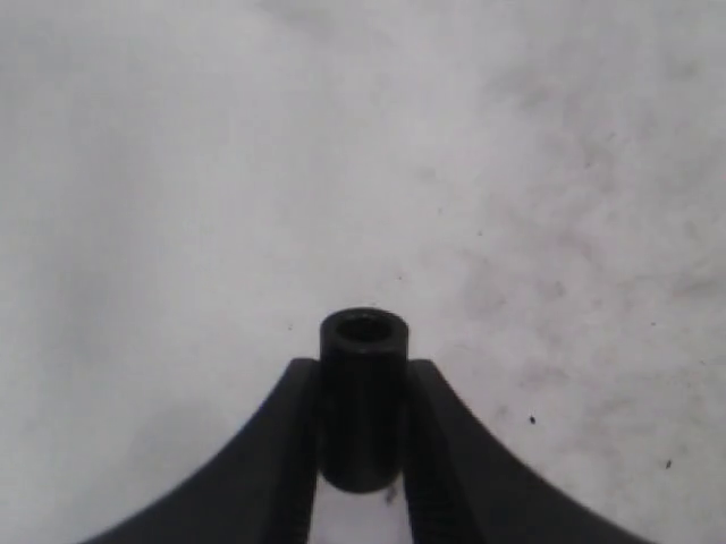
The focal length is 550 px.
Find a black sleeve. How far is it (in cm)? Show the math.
Location: (364, 390)
Edges: (364, 307), (364, 493)
Span in the image = 493 - 307 = 186 px
Real span: about 3.7 cm
Distance from the camera = focal length * real span / span in the image = 550 * 3.7 / 186 = 10.9 cm
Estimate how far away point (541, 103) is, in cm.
19.7
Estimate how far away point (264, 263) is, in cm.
17.2
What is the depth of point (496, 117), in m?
0.193
